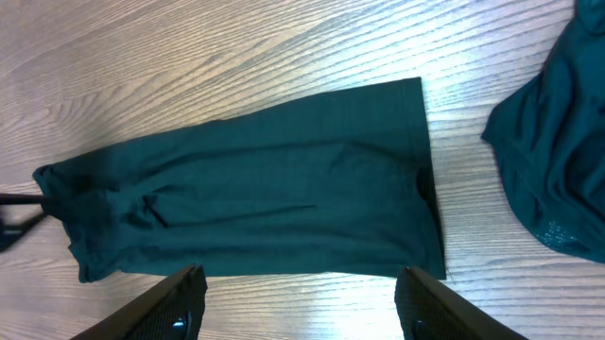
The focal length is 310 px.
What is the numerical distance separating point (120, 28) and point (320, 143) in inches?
13.83

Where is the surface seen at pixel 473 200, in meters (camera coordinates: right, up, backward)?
(0.181, -0.034, -0.318)

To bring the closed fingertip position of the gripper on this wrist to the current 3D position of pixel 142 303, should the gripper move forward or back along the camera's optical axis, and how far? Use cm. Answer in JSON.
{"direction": "back", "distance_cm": 2.8}

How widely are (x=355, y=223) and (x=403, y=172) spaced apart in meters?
0.081

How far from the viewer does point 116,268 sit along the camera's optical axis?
51.0 centimetres

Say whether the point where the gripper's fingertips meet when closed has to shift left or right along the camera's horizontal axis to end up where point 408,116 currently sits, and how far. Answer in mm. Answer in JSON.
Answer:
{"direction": "right", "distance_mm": 116}

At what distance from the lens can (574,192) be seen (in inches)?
10.61

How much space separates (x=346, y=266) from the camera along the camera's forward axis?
14.50 inches

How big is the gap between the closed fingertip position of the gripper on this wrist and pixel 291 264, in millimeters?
314

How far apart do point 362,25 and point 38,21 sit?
549 millimetres

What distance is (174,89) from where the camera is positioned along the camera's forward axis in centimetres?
43.3

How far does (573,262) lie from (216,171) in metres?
0.410

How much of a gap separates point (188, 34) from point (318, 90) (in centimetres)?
19.9

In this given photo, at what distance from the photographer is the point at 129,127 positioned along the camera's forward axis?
477mm

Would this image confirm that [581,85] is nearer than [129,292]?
Yes

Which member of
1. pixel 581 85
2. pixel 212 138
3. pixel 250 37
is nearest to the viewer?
pixel 581 85

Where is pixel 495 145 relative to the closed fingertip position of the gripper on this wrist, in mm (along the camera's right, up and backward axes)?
(187, 56, -195)

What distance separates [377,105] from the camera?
1.103ft

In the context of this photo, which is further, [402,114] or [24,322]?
[24,322]

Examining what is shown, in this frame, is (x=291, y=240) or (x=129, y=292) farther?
(x=129, y=292)

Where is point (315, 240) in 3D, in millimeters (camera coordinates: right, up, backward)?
(19, -89, -378)

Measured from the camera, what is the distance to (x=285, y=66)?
14.53 inches

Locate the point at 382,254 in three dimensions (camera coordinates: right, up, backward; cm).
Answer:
(9.5, -9.9, -35.3)

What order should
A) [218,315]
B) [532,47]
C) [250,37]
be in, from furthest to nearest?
1. [218,315]
2. [250,37]
3. [532,47]

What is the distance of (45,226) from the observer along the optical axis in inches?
23.64

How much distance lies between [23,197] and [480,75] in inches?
20.54

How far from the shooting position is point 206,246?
17.72 inches
